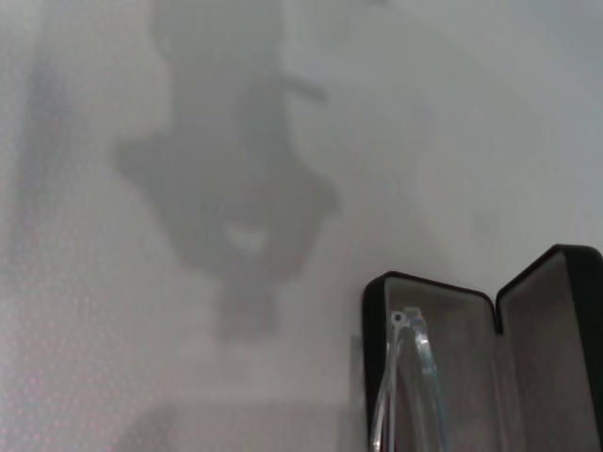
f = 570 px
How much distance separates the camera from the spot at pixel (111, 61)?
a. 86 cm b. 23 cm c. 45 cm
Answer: b.
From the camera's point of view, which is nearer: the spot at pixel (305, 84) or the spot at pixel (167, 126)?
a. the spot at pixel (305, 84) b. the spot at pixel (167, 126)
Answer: b.
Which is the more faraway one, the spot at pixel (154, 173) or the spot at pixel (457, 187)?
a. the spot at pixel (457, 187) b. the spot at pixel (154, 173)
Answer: a.
